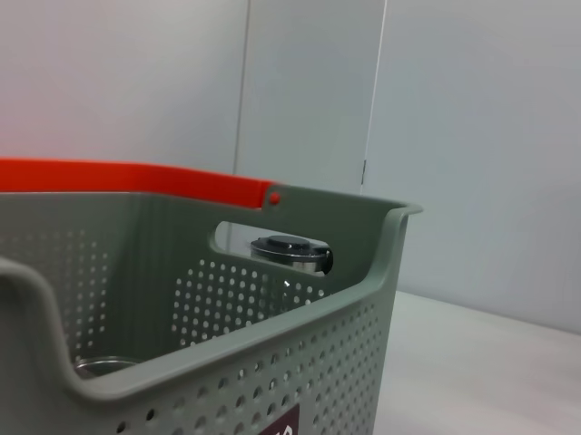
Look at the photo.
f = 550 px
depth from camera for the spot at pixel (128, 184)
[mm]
457 mm
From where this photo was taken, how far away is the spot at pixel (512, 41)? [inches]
32.5 in
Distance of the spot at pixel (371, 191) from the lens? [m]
0.957 m
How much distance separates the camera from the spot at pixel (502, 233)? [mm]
848 mm
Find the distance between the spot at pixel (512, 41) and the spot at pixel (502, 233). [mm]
287 mm
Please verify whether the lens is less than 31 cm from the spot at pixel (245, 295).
no
